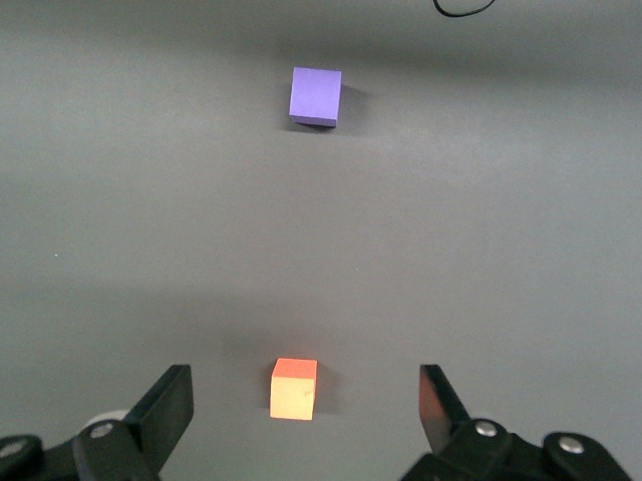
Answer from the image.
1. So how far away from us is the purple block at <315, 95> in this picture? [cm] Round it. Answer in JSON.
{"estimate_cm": 50}
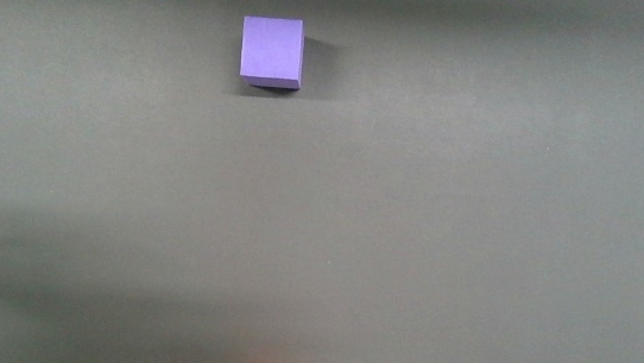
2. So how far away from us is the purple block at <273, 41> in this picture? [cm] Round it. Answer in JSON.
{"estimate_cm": 48}
